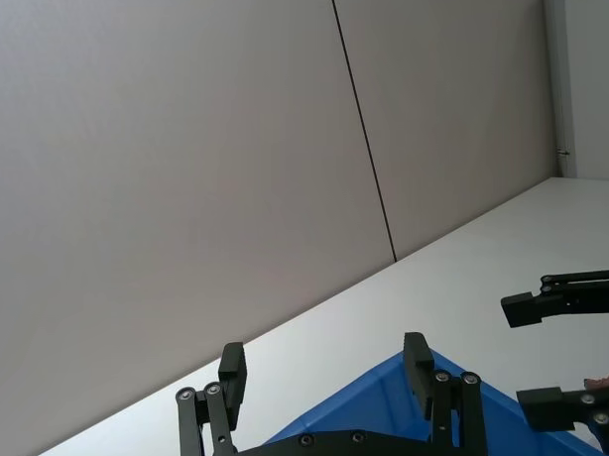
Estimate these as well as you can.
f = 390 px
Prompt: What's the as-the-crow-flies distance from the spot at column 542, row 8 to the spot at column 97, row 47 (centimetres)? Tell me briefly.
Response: 75.3 cm

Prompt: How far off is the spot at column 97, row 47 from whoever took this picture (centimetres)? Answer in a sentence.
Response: I'd say 42.6 cm.

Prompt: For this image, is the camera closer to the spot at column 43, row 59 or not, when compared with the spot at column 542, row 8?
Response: Yes

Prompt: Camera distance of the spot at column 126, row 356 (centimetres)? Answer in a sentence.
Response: That's 49.1 cm.

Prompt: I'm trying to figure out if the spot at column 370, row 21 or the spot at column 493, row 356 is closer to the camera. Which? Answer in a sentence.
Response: The spot at column 493, row 356 is closer.

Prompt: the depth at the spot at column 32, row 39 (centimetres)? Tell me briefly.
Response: About 39.8 cm.

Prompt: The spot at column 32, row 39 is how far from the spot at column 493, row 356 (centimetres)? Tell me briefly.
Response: Approximately 58.4 cm.

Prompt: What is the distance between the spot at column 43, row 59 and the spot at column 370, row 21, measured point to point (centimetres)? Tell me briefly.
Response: roughly 42.9 cm

